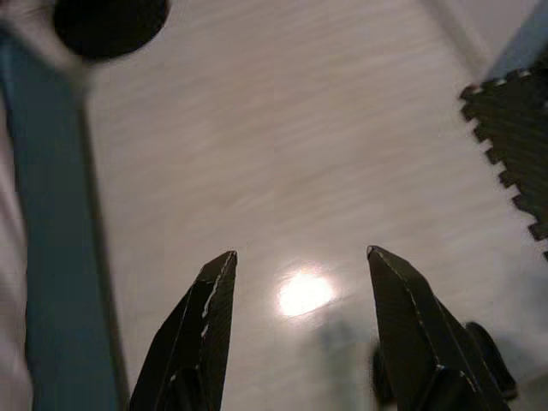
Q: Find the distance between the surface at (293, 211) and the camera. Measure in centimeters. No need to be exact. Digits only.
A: 78
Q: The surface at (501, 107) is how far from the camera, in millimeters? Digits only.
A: 730
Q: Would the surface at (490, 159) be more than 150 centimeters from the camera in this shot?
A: no
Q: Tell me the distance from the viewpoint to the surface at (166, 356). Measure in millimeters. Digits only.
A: 72
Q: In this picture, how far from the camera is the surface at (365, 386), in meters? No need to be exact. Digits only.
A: 0.63
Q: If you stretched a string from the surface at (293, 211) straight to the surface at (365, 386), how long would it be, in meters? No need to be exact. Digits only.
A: 0.37
